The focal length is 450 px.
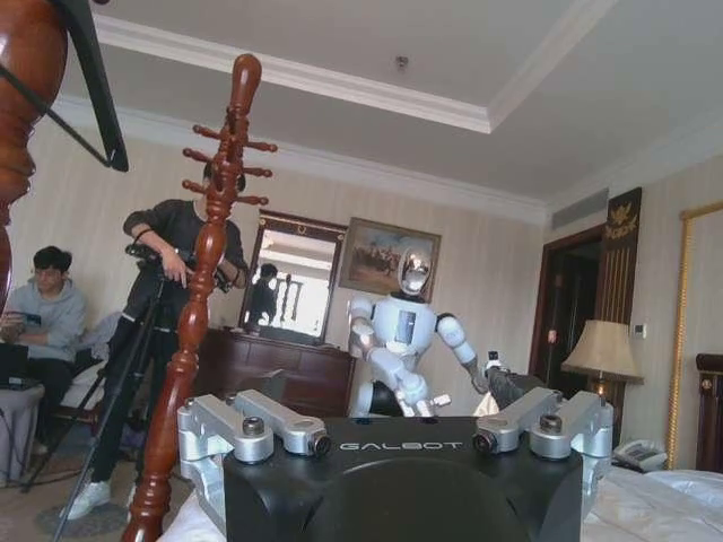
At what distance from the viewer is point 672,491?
4.892ft

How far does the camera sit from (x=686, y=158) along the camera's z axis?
258.3 centimetres

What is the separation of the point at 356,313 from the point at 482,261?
232.8 centimetres

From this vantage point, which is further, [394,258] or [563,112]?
[394,258]

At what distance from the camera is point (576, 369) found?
102.39 inches

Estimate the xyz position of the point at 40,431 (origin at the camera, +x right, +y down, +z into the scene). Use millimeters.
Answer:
(-1966, 941, 2678)

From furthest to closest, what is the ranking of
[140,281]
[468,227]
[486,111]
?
[468,227]
[486,111]
[140,281]

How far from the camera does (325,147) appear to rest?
3.728m

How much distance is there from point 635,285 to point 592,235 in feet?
2.115

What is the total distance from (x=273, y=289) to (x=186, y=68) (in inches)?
66.93

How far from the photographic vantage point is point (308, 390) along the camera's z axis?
3169mm

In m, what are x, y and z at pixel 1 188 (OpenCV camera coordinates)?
(-0.345, -0.085, 0.420)

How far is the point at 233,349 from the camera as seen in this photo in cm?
313.1

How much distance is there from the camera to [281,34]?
2.593 m

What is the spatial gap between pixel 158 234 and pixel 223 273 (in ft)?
1.161

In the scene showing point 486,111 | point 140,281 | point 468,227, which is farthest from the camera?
point 468,227

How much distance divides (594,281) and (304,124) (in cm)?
269.1

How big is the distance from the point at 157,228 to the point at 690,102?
9.292 feet

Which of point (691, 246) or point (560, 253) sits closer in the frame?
point (691, 246)

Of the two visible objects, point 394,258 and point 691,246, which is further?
point 394,258

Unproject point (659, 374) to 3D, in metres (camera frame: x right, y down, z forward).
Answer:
(1.656, 0.547, 2.480)

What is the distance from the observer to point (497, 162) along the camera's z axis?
3.462m

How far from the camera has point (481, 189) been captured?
13.246 ft
